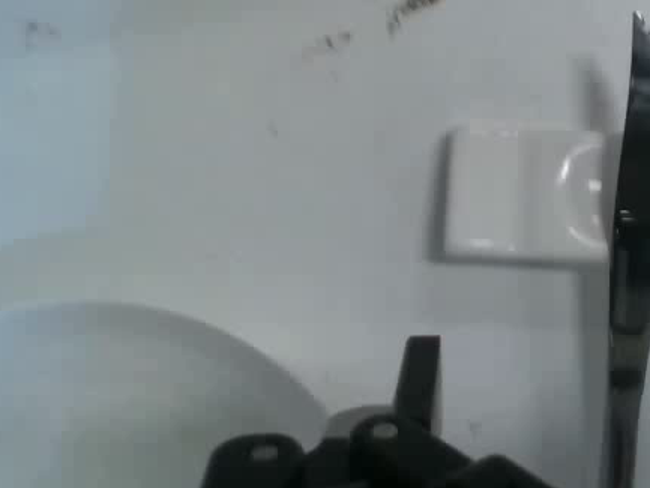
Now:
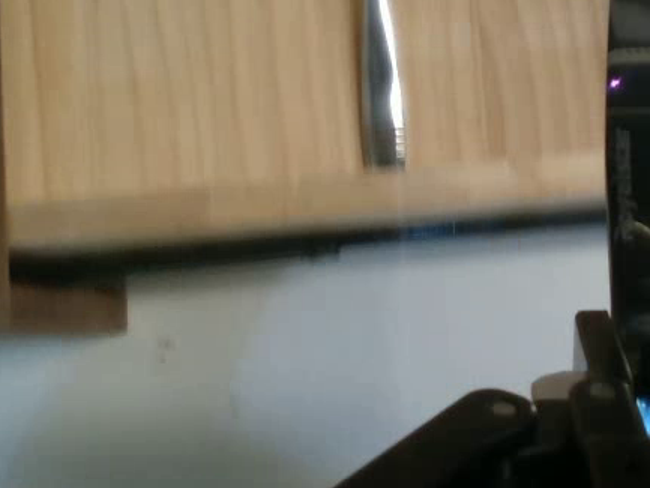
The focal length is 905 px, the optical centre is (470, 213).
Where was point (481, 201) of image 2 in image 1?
out of view
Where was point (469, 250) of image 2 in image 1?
out of view
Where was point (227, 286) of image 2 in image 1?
out of view
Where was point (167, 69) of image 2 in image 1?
out of view
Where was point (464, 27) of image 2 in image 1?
out of view
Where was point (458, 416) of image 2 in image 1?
on the gripper
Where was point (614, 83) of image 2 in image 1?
moved
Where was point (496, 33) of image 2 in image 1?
out of view
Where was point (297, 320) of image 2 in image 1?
out of view
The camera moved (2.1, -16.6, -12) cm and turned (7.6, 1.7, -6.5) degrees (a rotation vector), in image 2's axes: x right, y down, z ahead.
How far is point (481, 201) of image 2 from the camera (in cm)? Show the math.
Same point in image 1: out of view, so can't triangulate
Depth by eye ~ 35.9 cm
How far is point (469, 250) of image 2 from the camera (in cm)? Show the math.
Same point in image 1: out of view, so can't triangulate
Depth by eye ~ 43.0 cm
